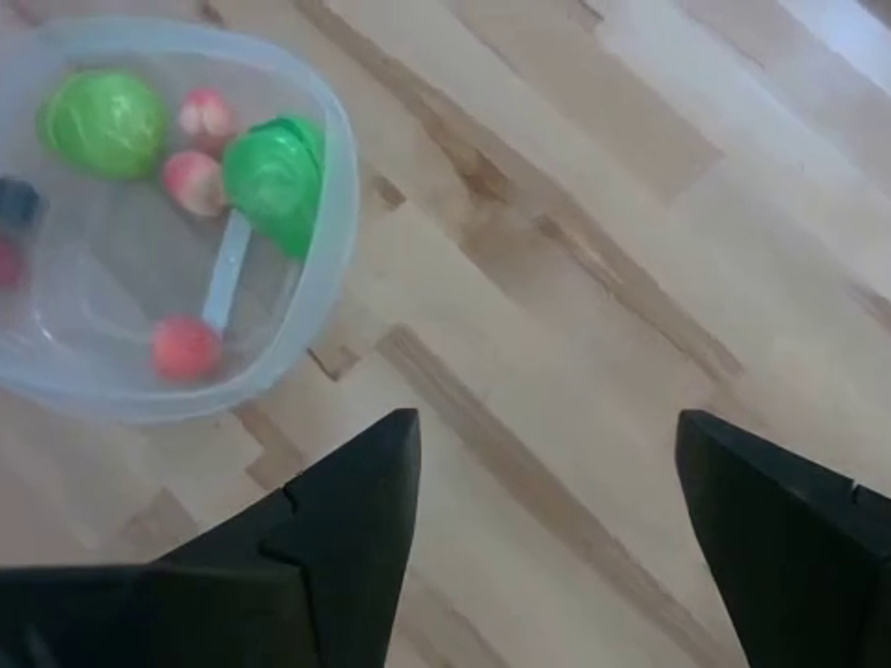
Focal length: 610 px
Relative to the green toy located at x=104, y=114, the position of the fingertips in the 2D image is lower.
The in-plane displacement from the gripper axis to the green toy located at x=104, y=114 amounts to 7.4 inches left and 2.1 inches up.
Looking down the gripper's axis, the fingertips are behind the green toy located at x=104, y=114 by 7.4 inches.
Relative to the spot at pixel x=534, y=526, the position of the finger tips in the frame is higher.
